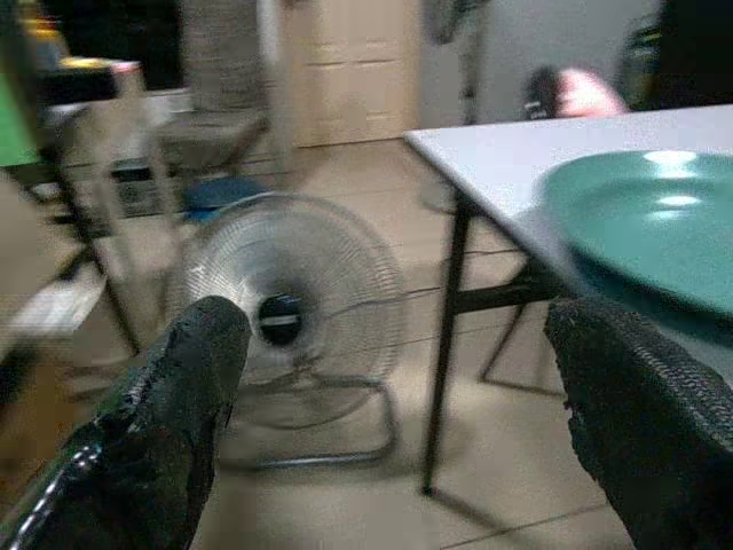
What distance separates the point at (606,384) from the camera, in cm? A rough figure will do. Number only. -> 8
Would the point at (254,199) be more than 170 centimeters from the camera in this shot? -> no
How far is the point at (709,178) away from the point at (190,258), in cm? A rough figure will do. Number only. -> 75
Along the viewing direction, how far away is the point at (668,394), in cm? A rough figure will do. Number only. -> 6
